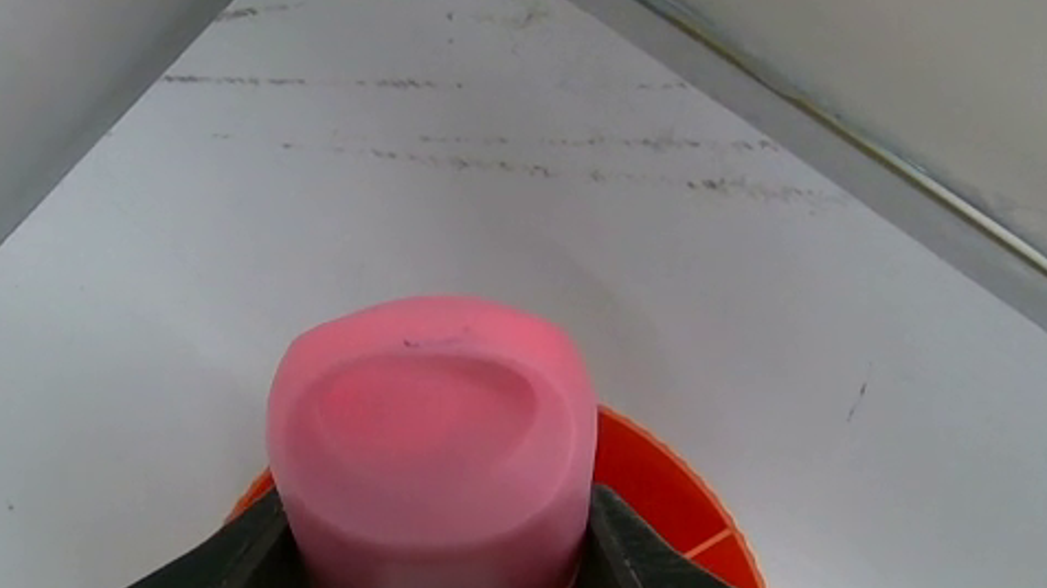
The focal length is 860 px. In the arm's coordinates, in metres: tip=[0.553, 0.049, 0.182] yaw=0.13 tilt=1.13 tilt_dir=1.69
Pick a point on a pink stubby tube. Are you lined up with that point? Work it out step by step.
Pink stubby tube: pixel (429, 420)
Going straight down, the gripper lands at: (453, 498)
Gap right in the image ≈ -0.002 m
Gap up in the image ≈ 0.005 m
Image right, in the arm's axes = (cos(yaw), sin(yaw)) = (cos(0.13), sin(0.13)) = (0.992, 0.130)
Image up, in the arm's axes = (-sin(yaw), cos(yaw)) = (-0.130, 0.992)
Move = gap right × image right + gap up × image up = -0.002 × (0.992, 0.130) + 0.005 × (-0.130, 0.992) = (-0.003, 0.005) m
Target = tip + move = (0.553, 0.049) + (-0.003, 0.005) = (0.550, 0.054) m
Distance to move = √((-0.003)² + 0.005²) = 0.006 m
Lined up (within 0.02 m)? 0.006 < 0.02, so yes
